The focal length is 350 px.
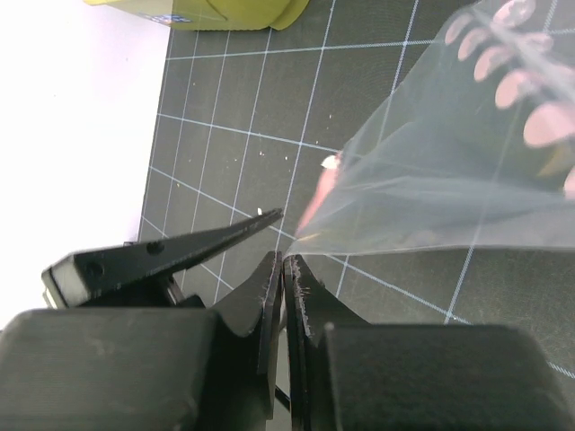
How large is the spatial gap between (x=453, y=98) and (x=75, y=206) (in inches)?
28.07

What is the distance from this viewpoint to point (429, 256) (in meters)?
0.296

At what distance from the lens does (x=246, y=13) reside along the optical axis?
389mm

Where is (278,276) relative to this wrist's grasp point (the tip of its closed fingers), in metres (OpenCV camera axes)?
(0.000, 0.001, -0.040)

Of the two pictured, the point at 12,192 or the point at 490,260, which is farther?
the point at 12,192

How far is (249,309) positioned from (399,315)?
26.5cm

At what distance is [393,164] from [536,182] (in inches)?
4.48

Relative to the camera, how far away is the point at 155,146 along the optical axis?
2.326 ft

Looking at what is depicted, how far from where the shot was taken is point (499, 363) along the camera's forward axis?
3.2cm

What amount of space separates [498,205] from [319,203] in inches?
6.93

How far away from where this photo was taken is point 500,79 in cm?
26.1

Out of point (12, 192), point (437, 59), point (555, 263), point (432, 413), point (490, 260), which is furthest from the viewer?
point (12, 192)

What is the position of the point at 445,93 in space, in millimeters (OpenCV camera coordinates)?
(131, -102, 293)

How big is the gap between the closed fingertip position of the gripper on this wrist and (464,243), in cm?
19.0

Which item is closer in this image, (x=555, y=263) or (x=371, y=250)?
(x=555, y=263)

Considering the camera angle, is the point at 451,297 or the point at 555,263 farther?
the point at 451,297

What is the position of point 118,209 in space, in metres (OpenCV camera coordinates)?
(-0.372, -0.012, 0.763)

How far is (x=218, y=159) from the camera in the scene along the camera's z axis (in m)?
0.537

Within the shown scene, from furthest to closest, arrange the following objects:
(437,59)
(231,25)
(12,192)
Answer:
(12,192) → (231,25) → (437,59)

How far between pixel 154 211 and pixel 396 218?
52.5cm

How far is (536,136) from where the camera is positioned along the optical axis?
24.3 cm

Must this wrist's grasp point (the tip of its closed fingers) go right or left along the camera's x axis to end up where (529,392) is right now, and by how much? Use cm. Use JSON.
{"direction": "right", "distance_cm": 2.4}

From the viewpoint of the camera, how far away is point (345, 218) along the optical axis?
14.15 inches

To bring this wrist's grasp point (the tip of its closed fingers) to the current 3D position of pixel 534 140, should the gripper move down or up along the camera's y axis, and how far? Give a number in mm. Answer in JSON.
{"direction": "up", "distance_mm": 70}

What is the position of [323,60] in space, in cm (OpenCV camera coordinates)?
(3.9, -17.2, 38.9)

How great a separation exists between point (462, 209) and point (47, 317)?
29.4 centimetres

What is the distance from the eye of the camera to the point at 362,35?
35.2 cm
